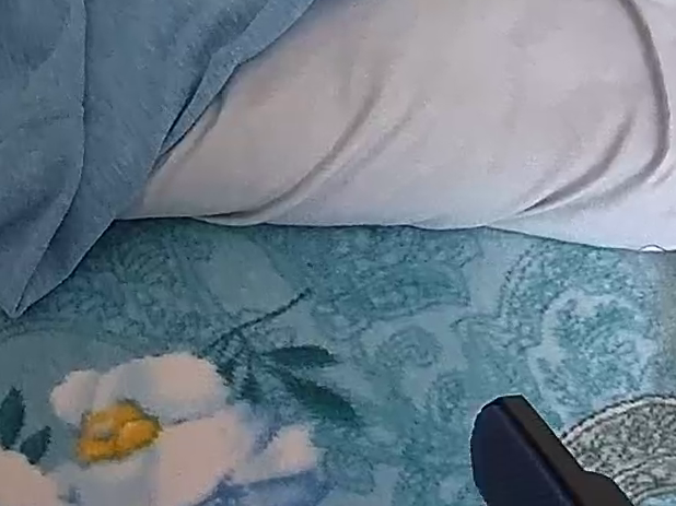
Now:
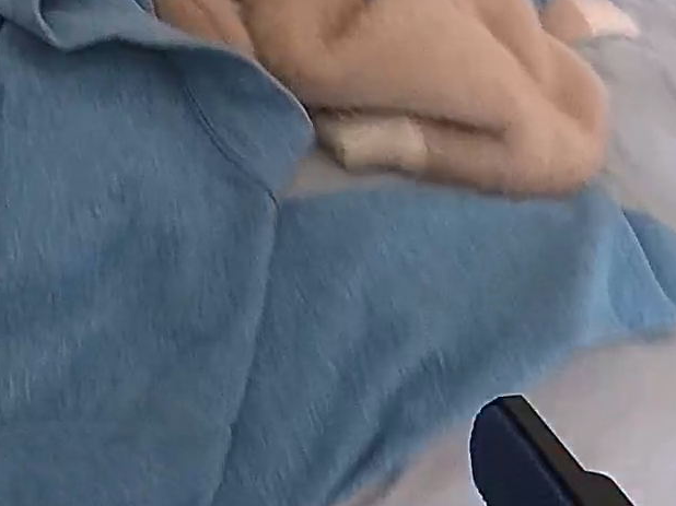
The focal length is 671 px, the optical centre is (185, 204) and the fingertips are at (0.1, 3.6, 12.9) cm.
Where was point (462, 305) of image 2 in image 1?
out of view
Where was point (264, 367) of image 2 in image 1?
[97, 59]
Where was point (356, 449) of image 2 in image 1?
[182, 91]
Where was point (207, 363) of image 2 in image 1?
[52, 63]
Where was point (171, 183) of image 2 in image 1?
out of view
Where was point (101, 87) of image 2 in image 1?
out of view
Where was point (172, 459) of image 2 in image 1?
[42, 135]
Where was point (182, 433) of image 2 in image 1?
[44, 114]
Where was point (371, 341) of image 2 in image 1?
[176, 21]
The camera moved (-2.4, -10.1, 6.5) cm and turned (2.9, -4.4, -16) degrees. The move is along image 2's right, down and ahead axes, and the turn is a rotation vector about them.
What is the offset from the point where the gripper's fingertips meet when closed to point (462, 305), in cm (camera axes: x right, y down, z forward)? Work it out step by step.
Same point in image 1: out of view, so can't triangulate
Depth by eye: about 20.6 cm
Right of the camera: about 9.1 cm
Down from the camera: about 3.3 cm
Offset = (right, down, depth) - fingertips = (9.1, 3.3, 20.6) - (0.1, 3.6, 12.9) = (9.0, -0.3, 7.7) cm
Would closing now pinch that exact spot? no
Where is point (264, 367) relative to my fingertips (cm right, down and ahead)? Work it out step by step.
Same point in image 1: (97, 59)
Lens distortion: small
Without the rotation = (97, 59) rotated by (-2.9, 4.4, 16) degrees = (187, 83)
Shift in y = 83 - 367 = -284 px
Pixels from centre = 83 - 204 = -121 px
Depth = (focal length * move down - pixels from centre * move ahead) / shift = (671 * (-10.1) - (-121) * 6.5) / (-284) = (-6777.1 - (-786.5)) / (-284) = -5990.6 / (-284) = 21.1 cm
Right of the camera: about 2.5 cm
Down from the camera: about 5.3 cm
Offset = (right, down, depth) - fingertips = (2.5, 5.3, 21.1) - (0.1, 3.6, 12.9) = (2.4, 1.7, 8.2) cm
Would closing now pinch that exact spot? no
